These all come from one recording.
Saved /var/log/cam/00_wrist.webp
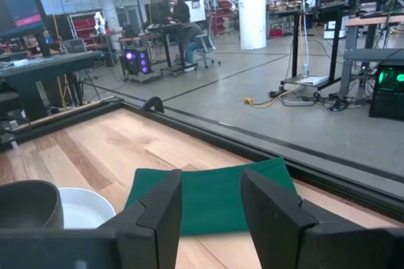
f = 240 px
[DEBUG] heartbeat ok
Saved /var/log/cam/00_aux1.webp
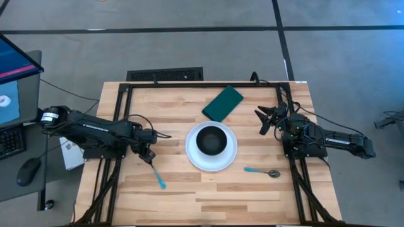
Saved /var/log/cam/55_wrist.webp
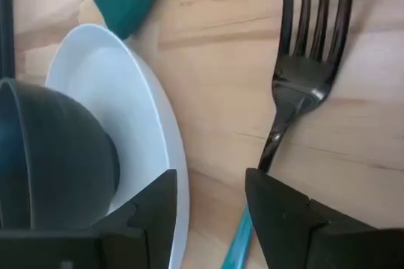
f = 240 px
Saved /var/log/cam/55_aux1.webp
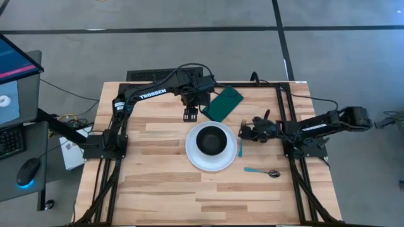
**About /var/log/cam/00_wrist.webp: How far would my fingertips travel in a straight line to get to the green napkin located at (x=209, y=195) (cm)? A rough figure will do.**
23

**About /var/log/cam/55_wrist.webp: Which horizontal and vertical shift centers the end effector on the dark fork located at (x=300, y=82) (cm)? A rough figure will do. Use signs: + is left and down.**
-4, -4

